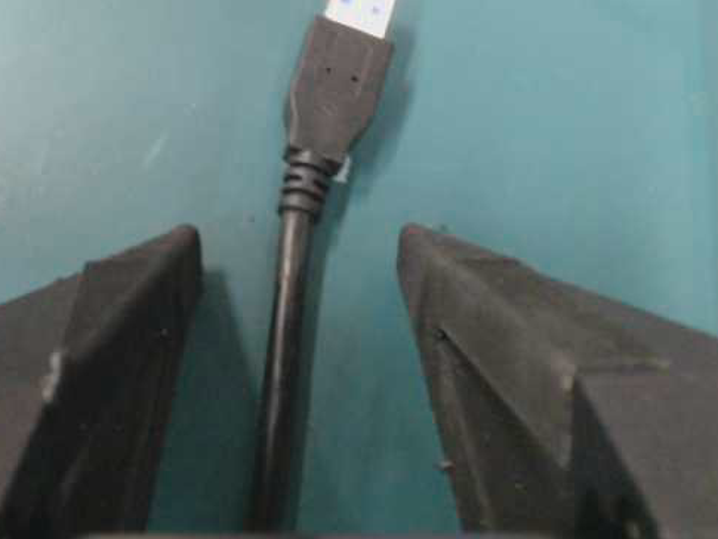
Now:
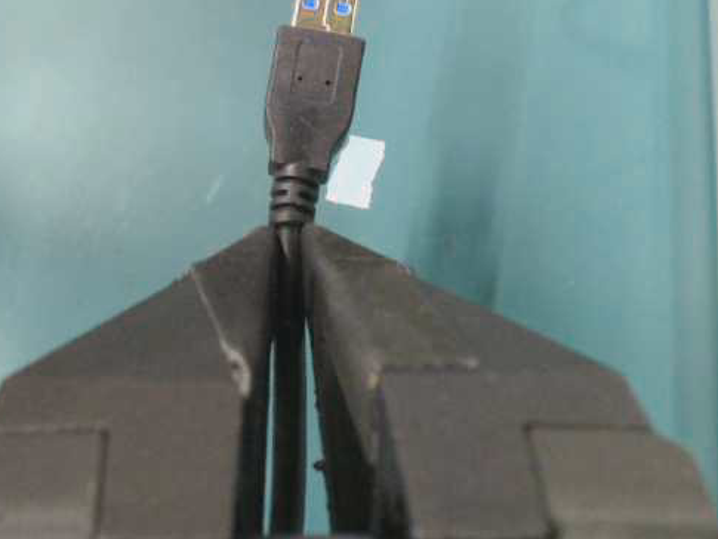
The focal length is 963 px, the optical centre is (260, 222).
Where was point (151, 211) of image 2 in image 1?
[73, 173]
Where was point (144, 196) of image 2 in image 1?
[65, 155]
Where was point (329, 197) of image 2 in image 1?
hidden
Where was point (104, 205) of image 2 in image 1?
[14, 163]
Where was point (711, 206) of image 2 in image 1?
out of view
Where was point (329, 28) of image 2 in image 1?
moved
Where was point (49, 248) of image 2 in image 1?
out of view
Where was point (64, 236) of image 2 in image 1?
out of view
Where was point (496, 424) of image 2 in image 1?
on the gripper
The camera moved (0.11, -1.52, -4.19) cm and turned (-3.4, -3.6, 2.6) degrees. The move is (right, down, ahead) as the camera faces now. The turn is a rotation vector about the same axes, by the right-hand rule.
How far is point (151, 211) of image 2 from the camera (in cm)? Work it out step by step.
Match in image 1: (73, 173)
Lens distortion: small
Without the rotation = (73, 173) rotated by (3.4, 3.6, -2.6) degrees = (131, 123)
Disparity in y = 123 - 211 = -88 px
Pixels from centre = 123 - 222 = -99 px
Depth = (focal length × move down - pixels from centre × move ahead) / disparity = (963 × (-1.52) - (-99) × (-4.19)) / (-88) = (-1463.76 - 414.81) / (-88) = -1878.57 / (-88) = 21.3 cm
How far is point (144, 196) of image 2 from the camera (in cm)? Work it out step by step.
Match in image 1: (65, 155)
Lens distortion: small
Without the rotation = (65, 155) rotated by (3.4, 3.6, -2.6) degrees = (122, 106)
Disparity in y = 106 - 196 = -90 px
Pixels from centre = 106 - 222 = -116 px
Depth = (focal length × move down - pixels from centre × move ahead) / disparity = (963 × (-1.52) - (-116) × (-4.19)) / (-90) = (-1463.76 - 486.04) / (-90) = -1949.8 / (-90) = 21.7 cm
